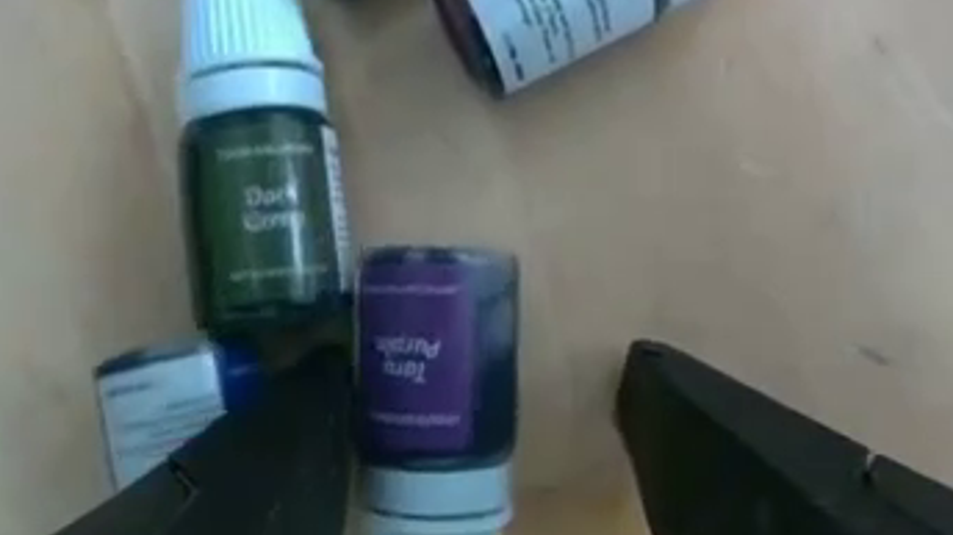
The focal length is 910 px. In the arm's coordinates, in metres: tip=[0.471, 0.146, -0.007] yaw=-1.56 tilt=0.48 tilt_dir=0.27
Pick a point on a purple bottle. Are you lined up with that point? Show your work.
Purple bottle: pixel (430, 370)
Going straight down, the gripper lands at: (513, 395)
Offset right in the picture ≈ -0.008 m
Offset up in the picture ≈ 0.004 m
Picture right, in the arm's axes = (cos(yaw), sin(yaw)) = (cos(-1.56), sin(-1.56)) = (0.011, -1.000)
Picture up, in the arm's axes = (-sin(yaw), cos(yaw)) = (1.000, 0.011)
Move = offset right · picture right + offset up · picture up = -0.008 · (0.011, -1.000) + 0.004 · (1.000, 0.011) = (0.004, 0.008) m
Target = tip + move = (0.471, 0.146) + (0.004, 0.008) = (0.475, 0.154) m
Length of the move = √(0.004² + 0.008²) = 0.009 m
Lined up (within 0.02 m)? 0.009 < 0.02, so yes
